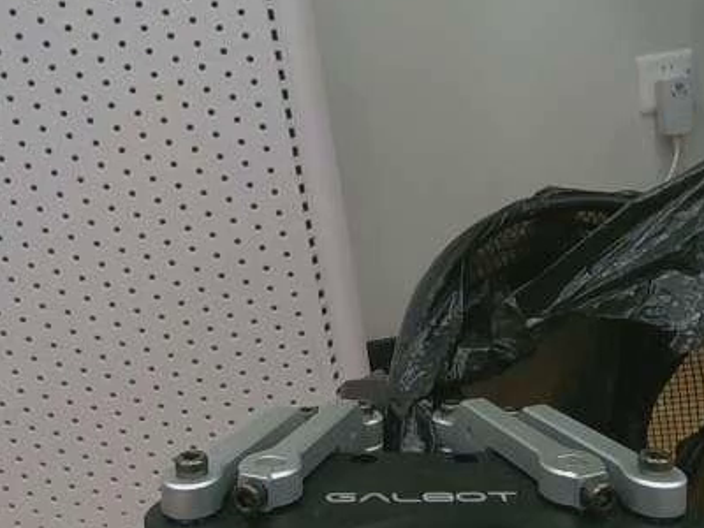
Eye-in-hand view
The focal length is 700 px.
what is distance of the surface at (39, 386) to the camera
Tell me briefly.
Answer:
Close to 21.4 in.
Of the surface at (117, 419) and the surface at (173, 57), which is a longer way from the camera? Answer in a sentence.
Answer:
The surface at (117, 419), it's more distant.
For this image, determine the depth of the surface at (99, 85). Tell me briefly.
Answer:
19.0 in or so.
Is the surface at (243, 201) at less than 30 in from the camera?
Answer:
Yes
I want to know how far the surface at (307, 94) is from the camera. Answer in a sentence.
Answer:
The camera is 19.9 in from the surface at (307, 94).
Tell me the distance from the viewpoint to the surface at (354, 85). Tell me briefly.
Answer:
Roughly 39.7 in.
